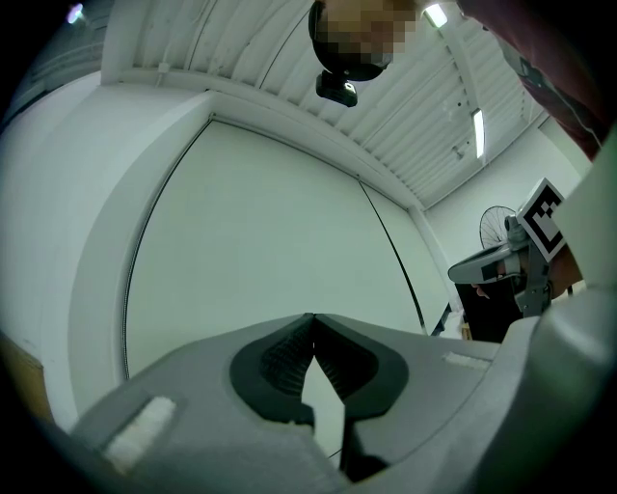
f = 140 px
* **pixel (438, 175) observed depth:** 7.4 feet
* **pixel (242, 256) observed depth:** 1.7 feet
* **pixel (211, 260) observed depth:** 1.5 feet
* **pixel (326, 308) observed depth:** 2.0 feet
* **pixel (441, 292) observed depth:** 5.6 feet
